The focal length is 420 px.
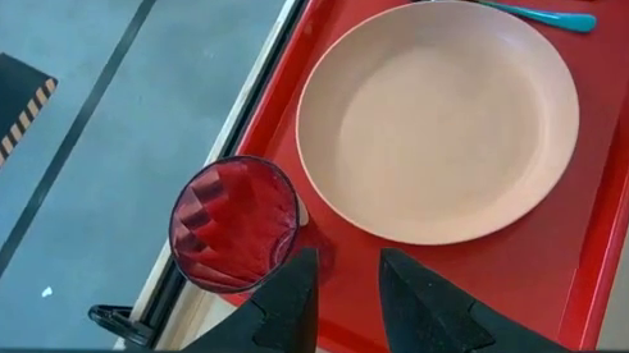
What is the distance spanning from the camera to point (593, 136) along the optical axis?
0.37 m

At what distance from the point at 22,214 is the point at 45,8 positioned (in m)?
1.08

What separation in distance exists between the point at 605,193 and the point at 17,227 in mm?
1950

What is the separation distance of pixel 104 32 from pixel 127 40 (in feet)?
0.49

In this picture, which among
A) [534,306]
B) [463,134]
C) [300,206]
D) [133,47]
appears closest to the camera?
[300,206]

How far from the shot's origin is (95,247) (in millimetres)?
1511

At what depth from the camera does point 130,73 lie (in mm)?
1763

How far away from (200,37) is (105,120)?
0.52 m

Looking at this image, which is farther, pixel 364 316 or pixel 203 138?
pixel 203 138

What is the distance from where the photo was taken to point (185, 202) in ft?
0.92

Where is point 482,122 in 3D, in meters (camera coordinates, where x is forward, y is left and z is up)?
(0.400, -0.161, 0.052)

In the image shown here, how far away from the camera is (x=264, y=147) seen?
0.46 m

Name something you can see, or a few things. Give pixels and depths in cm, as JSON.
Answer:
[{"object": "cup", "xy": [233, 223], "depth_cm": 30.0}]

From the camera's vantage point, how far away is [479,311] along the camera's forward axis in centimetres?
7.0

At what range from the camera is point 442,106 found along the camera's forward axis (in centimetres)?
41.7

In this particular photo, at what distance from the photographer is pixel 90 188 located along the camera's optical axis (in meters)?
1.61

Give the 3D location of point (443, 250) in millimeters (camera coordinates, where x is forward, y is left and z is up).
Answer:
(374, -118, -67)
